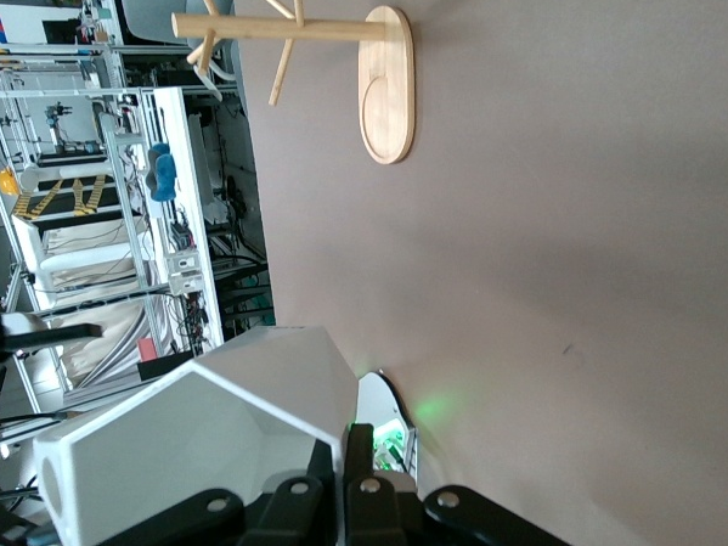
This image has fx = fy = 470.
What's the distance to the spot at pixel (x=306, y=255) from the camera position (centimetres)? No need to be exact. about 119 cm
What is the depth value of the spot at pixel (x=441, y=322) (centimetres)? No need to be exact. about 74 cm
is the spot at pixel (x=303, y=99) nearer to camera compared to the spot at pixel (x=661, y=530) no
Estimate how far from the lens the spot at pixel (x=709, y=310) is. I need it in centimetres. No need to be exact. about 38 cm
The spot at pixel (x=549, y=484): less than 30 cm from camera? no
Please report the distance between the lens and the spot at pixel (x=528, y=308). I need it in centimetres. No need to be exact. about 57 cm
